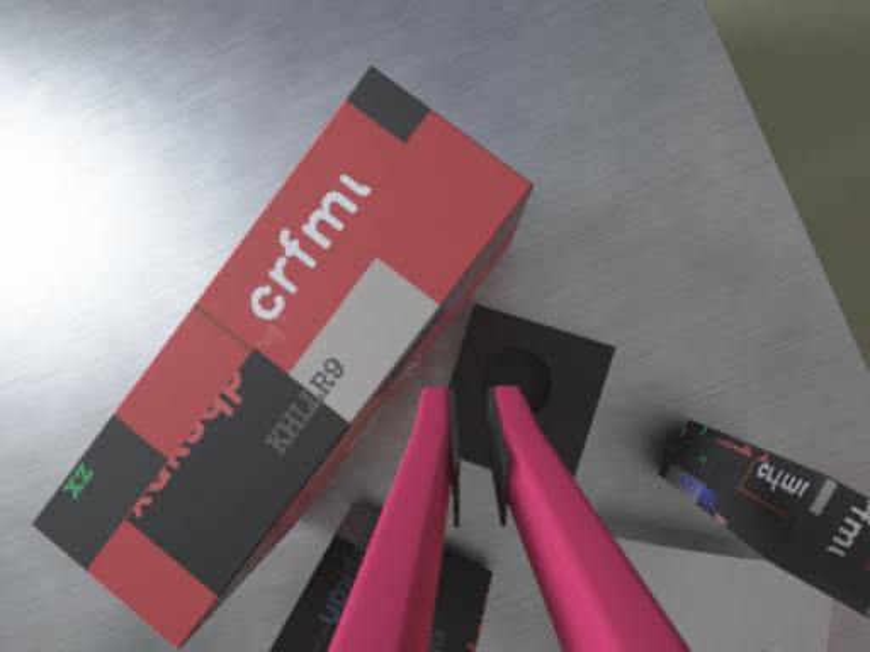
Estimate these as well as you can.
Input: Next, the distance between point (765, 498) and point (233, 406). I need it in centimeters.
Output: Around 18.7 centimeters.
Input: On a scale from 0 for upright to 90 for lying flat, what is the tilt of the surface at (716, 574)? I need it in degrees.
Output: Around 90 degrees.
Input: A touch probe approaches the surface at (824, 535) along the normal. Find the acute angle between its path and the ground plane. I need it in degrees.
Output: Around 90 degrees.
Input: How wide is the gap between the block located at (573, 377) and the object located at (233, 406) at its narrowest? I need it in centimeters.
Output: Around 0.5 centimeters.
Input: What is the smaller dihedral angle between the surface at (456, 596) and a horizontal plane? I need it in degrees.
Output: Around 59 degrees.
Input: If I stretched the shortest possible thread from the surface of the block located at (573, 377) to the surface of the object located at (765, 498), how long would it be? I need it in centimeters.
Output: Around 4.6 centimeters.
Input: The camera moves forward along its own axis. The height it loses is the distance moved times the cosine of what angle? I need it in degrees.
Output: Around 4 degrees.
